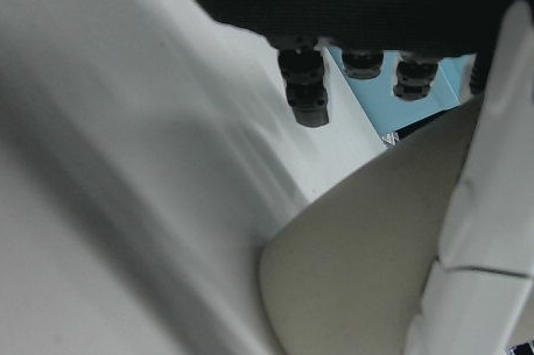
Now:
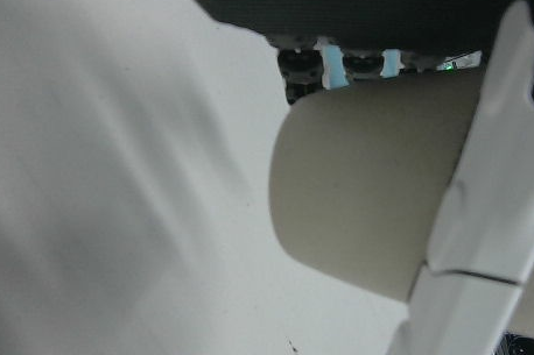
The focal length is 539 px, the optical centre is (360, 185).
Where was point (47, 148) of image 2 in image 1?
[114, 156]
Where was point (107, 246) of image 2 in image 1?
[213, 271]
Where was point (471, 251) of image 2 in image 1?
moved
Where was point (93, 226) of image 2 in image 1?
[193, 249]
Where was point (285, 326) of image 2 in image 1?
hidden
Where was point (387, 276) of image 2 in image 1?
moved
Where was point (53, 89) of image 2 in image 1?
[96, 76]
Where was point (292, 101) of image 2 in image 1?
on the gripper
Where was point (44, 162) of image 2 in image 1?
[117, 175]
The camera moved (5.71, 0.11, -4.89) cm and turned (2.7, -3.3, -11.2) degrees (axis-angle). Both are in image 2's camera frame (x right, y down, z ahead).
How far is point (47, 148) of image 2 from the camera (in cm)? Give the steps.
Same point in image 1: (114, 156)
Lens distortion: small
Corrected for the turn = (114, 156) rotated by (-2.7, 3.3, 11.2) degrees = (159, 139)
Shift in x = 159 - 47 = 112 px
Pixels from centre = 159 - 360 = -201 px
Depth = (focal length * move right - pixels from centre * move ahead) / shift = (539 * 5.71 - (-201) * (-4.89)) / 112 = (3077.69 - 982.89) / 112 = 2094.8 / 112 = 18.7 cm
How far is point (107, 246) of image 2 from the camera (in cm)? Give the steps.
Same point in image 1: (213, 271)
Lens distortion: small
Corrected for the turn = (213, 271) rotated by (-2.7, 3.3, 11.2) degrees = (229, 269)
Shift in x = 229 - 107 = 122 px
Pixels from centre = 229 - 360 = -131 px
Depth = (focal length * move right - pixels from centre * move ahead) / shift = (539 * 5.71 - (-131) * (-4.89)) / 122 = (3077.69 - 640.59) / 122 = 2437.1 / 122 = 20.0 cm
